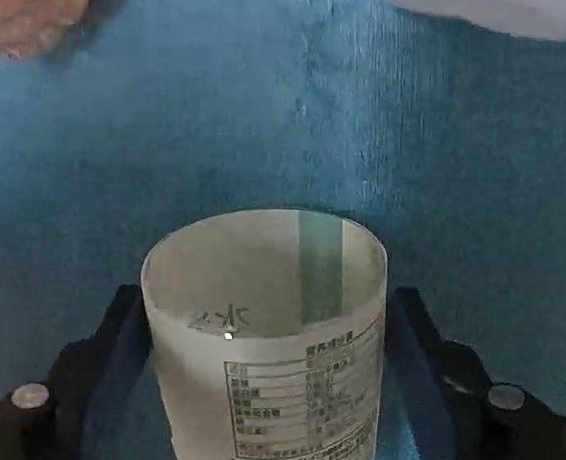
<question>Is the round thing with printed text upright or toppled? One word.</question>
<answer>Upright</answer>
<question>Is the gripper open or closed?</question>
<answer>Open around an object</answer>
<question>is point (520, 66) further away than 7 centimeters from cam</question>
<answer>yes</answer>
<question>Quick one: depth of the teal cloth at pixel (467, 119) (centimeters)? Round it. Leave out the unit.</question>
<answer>13</answer>
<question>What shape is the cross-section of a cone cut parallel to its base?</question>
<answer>The cross-section of a right circular cone cut parallel to its base is a circle.</answer>
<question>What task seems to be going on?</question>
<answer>Grasping a cylindrical item</answer>
